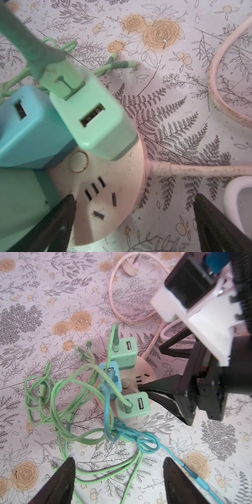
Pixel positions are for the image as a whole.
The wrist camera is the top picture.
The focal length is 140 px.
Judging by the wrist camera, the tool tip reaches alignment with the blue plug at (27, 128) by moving up.
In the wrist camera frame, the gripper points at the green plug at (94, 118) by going up.
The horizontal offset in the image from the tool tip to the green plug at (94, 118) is 2 centimeters left.
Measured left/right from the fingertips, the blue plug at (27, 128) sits 5 centimeters left.
